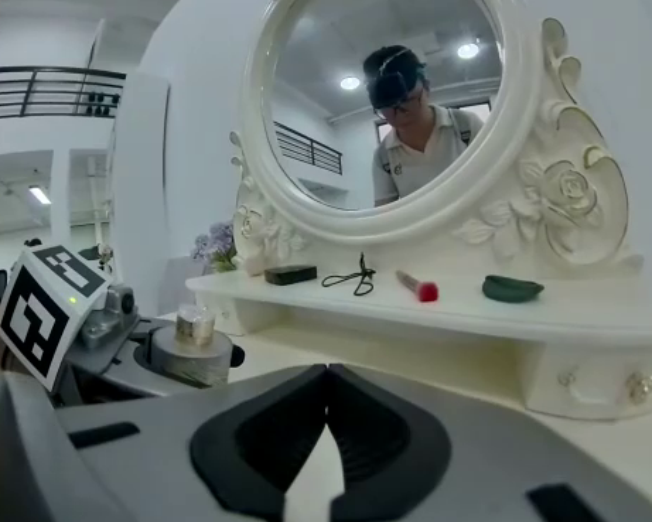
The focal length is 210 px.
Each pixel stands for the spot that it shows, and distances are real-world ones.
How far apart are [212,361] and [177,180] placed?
959mm

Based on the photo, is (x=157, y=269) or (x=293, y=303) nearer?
(x=293, y=303)

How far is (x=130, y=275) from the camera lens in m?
0.781

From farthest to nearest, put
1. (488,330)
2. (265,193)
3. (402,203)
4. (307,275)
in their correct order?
1. (265,193)
2. (307,275)
3. (402,203)
4. (488,330)

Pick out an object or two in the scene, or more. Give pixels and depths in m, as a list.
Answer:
- bottle [195, 331]: 0.142 m

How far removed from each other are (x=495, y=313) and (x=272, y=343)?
0.293m

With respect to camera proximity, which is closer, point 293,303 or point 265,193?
point 293,303

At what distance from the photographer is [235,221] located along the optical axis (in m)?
0.462

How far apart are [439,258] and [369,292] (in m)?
0.104

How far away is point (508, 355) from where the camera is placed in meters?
0.192

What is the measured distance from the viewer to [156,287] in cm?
87.2

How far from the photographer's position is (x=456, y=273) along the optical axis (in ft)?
0.788

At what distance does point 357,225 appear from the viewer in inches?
11.44

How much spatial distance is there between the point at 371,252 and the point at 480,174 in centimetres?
16.7

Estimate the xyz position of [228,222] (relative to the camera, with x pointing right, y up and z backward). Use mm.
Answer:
(-240, 94, -495)

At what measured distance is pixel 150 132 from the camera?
80.1 cm

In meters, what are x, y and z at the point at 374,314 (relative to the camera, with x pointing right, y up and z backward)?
(0.043, -0.047, -0.183)

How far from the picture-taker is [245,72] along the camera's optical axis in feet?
1.279
